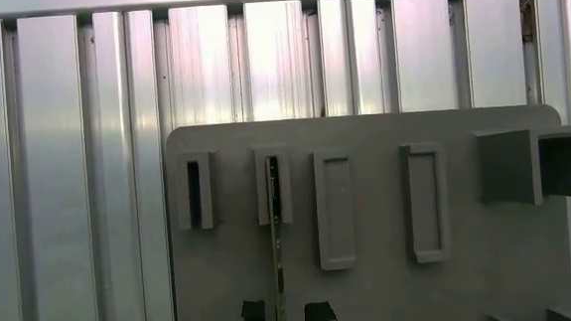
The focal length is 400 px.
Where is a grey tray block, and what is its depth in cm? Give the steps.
Location: (527, 166)
Edges: (528, 129), (532, 203)
Apparent span = sqrt((532 - 528)**2 + (203 - 129)**2) = 74 px
Real span ~ 3.2 cm
Distance from the camera = focal length * real span / apparent span = 400 * 3.2 / 74 = 17.3 cm
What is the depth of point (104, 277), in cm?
20.5
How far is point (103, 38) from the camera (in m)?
0.207
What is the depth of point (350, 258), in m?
0.190
